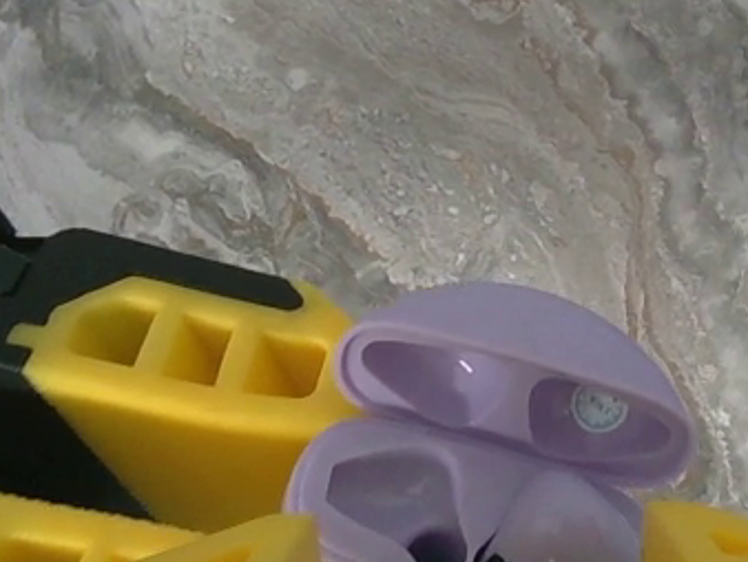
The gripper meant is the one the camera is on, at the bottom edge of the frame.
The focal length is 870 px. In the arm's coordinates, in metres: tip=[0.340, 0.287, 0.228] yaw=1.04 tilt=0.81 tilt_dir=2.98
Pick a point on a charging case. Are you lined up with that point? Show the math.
Charging case: pixel (490, 507)
Going straight down, the gripper lands at: (513, 541)
Error right in the image: about -0.003 m
Error up in the image: about 0.004 m
Image right, in the arm's axes = (cos(yaw), sin(yaw)) = (cos(1.04), sin(1.04)) = (0.506, 0.862)
Image up, in the arm's axes = (-sin(yaw), cos(yaw)) = (-0.862, 0.506)
Move = error right * image right + error up * image up = -0.003 * (0.506, 0.862) + 0.004 * (-0.862, 0.506) = (-0.005, -0.001) m
Target = tip + move = (0.340, 0.287) + (-0.005, -0.001) = (0.335, 0.286) m
Distance to move = sqrt((-0.005)^2 + (-0.001)^2) = 0.005 m
Lined up (within 0.02 m)? 0.005 < 0.02, so yes
